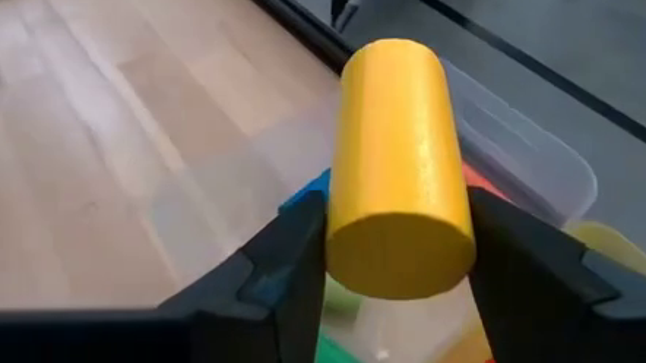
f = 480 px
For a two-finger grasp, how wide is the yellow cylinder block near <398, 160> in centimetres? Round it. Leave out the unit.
3
